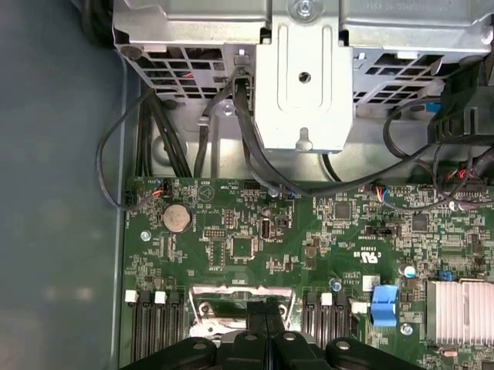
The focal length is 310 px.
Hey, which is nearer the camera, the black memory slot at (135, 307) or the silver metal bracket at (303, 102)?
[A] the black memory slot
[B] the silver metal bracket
[B] the silver metal bracket
